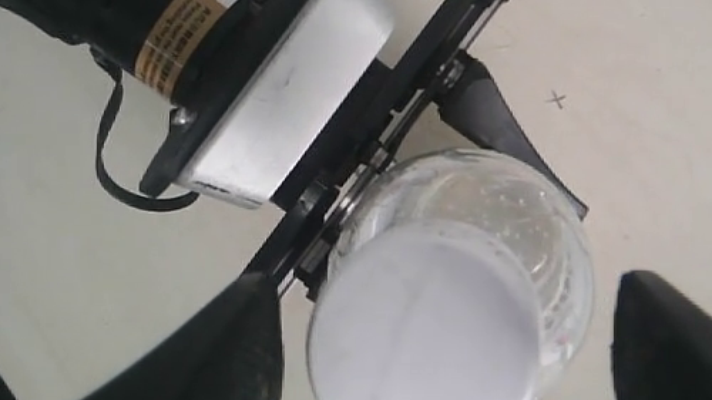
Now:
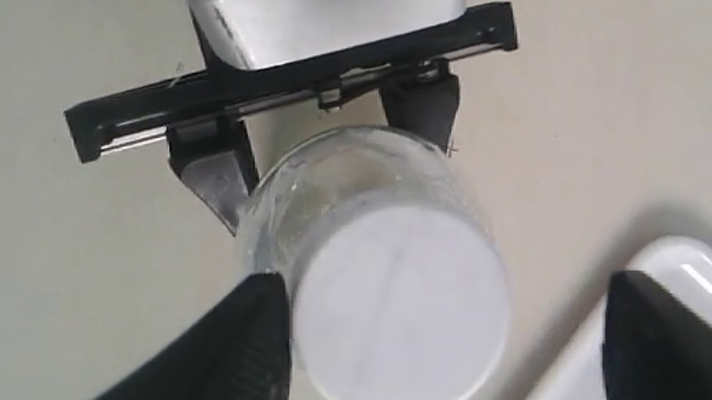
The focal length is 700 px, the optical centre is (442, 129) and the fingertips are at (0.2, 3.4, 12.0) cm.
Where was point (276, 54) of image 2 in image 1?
[273, 177]
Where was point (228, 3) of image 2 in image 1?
[202, 170]
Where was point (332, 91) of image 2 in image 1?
[377, 154]
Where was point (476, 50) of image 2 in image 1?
[484, 19]
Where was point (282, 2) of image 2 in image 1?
[238, 137]
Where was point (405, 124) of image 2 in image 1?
[464, 130]
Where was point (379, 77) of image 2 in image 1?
[416, 108]
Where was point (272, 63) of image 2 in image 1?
[276, 185]
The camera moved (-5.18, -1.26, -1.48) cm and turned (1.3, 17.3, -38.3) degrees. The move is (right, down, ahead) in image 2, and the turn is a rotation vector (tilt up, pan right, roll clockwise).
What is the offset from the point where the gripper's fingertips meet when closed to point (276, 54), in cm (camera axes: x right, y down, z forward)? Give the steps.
In image 1: (273, 177)
Lens distortion: small
With the camera's turn undone = (273, 177) rotated by (-1.3, -17.3, 38.3) degrees = (43, -6)
Parallax in x = 43 - 276 = -233 px
Pixels from centre = 43 - 442 = -399 px
Depth = (focal length × move right - pixels from centre × move ahead) / parallax = (700 × (-5.18) - (-399) × (-1.48)) / (-233) = (-3626 - 590.52) / (-233) = -4216.52 / (-233) = 18.1 cm
Right of the camera = (x - centre x) × depth / focal length = (276 - 442) × 18.1 / 700 = -4.3 cm
Down from the camera = (y - centre y) × depth / focal length = (54 - 129) × 18.1 / 700 = -1.9 cm
Offset = (right, down, depth) - fingertips = (-4.3, -1.9, 18.1) - (0.2, 3.4, 12.0) = (-4.5, -5.3, 6.1) cm
Is that point where the fingertips would close? no
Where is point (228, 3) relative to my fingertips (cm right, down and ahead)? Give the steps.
In image 1: (202, 170)
Lens distortion: small
With the camera's turn undone = (202, 170) rotated by (-1.3, -17.3, 38.3) degrees = (-26, -67)
Parallax in x = -26 - 228 = -254 px
Pixels from centre = -26 - 442 = -468 px
Depth = (focal length × move right - pixels from centre × move ahead) / parallax = (700 × (-5.18) - (-468) × (-1.48)) / (-254) = (-3626 - 692.64) / (-254) = -4318.64 / (-254) = 17.0 cm
Right of the camera = (x - centre x) × depth / focal length = (228 - 442) × 17.0 / 700 = -5.2 cm
Down from the camera = (y - centre y) × depth / focal length = (3 - 129) × 17.0 / 700 = -3.1 cm
Offset = (right, down, depth) - fingertips = (-5.2, -3.1, 17.0) - (0.2, 3.4, 12.0) = (-5.4, -6.5, 5.0) cm
Is that point where the fingertips would close? no
